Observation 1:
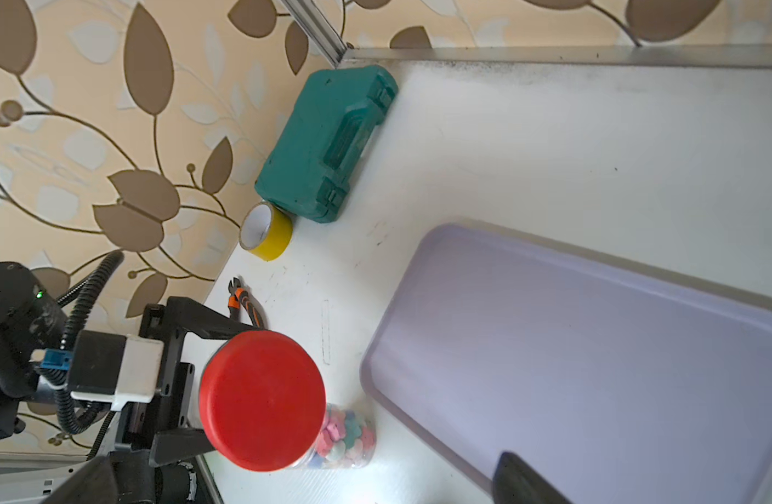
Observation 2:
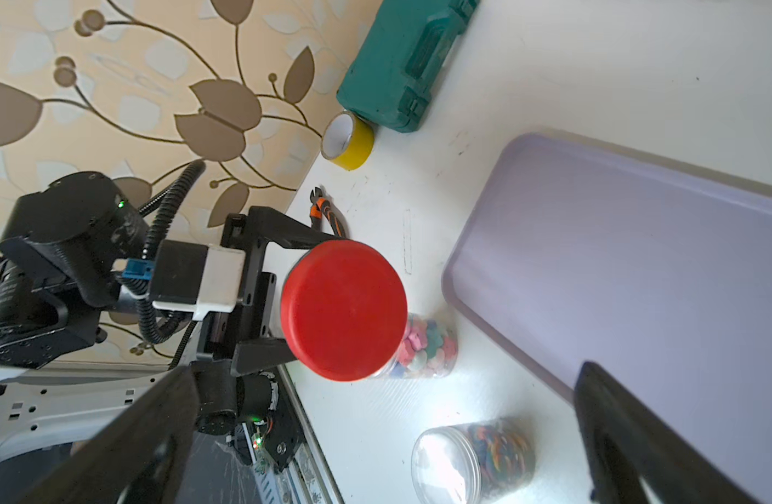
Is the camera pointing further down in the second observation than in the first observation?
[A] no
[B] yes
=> [B] yes
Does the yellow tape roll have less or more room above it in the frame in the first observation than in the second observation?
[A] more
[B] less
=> [A] more
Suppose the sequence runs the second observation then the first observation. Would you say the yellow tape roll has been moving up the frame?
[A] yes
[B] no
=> [B] no
